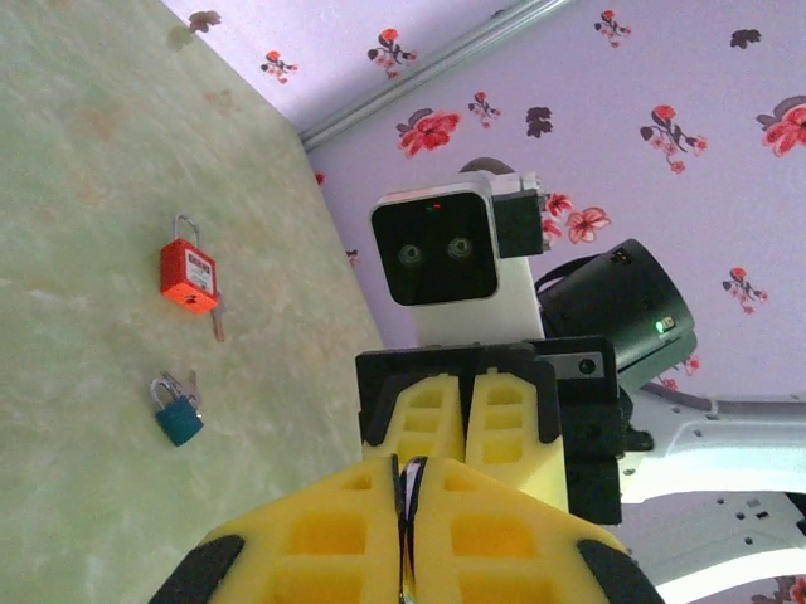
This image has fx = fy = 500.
Q1. Does the orange padlock @ (189, 279) measure under 2.2 cm across?
A1. Nope.

Q2. Which way in the image, up or down, should the robot move the small teal padlock @ (178, 415) to put it at the orange padlock @ (189, 279)?
A2. Up.

Q3. Does the small teal padlock @ (178, 415) need to be pushed right or left to be horizontally centred in the photo?
A3. Right.

